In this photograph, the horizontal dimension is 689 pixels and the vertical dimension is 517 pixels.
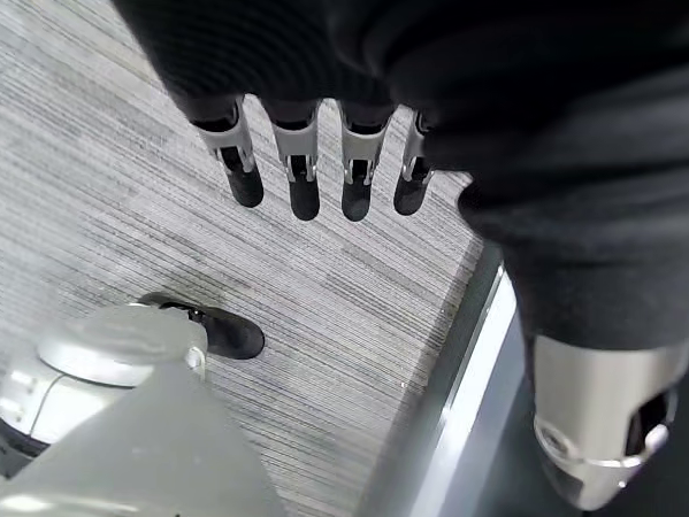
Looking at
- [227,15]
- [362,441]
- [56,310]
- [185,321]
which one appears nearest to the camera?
[227,15]

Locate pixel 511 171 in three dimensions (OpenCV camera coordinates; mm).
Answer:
(24, -12, 54)

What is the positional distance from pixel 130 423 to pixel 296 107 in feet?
0.426

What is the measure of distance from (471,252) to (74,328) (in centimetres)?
61.0

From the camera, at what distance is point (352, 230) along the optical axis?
0.605 meters

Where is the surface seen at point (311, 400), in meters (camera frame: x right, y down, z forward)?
(-0.052, 0.225, 0.553)

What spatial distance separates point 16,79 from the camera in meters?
0.477

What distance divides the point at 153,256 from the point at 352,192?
1.389ft

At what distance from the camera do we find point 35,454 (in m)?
0.174

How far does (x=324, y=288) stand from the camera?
579 mm

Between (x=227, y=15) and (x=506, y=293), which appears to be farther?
(x=506, y=293)

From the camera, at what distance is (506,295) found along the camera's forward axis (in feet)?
1.767

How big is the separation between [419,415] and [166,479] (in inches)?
21.13

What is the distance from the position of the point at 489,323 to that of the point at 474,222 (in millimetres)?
504

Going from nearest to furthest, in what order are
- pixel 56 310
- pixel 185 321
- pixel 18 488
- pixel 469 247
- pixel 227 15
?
pixel 227 15
pixel 18 488
pixel 185 321
pixel 56 310
pixel 469 247

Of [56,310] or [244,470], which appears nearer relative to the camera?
[244,470]

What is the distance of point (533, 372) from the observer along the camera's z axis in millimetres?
74

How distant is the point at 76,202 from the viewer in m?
0.484

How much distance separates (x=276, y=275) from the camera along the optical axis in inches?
21.91

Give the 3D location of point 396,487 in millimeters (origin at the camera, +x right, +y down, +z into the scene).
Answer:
(78, 347, 523)

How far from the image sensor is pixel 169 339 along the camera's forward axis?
0.848 ft

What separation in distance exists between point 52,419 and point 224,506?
0.135m

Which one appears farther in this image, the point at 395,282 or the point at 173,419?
the point at 395,282
